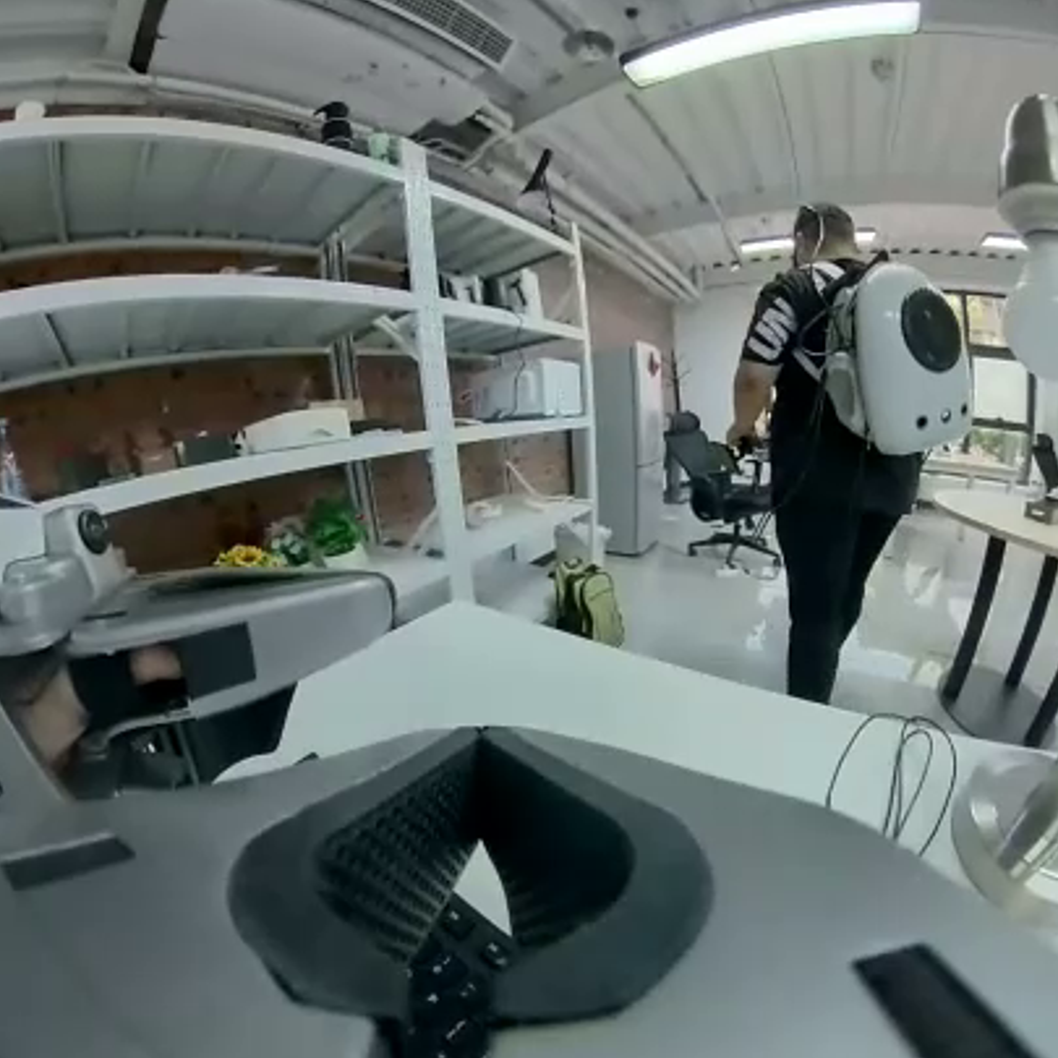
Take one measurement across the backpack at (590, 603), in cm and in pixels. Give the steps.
Actual size ≈ 28.4 cm
Edges: (554, 605), (616, 602)
Size in pixels = √((616 - 554)² + (605 - 602)²) = 62 px
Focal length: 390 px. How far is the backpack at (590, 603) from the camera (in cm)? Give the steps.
Depth = focal length · actual size / size in pixels = 390 · 28.4 / 62 = 178.6 cm
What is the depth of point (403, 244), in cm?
145.5
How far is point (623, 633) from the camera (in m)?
1.80
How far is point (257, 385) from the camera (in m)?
1.34
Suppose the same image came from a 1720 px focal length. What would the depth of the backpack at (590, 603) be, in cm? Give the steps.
Depth = focal length · actual size / size in pixels = 1720 · 28.4 / 62 = 787.9 cm
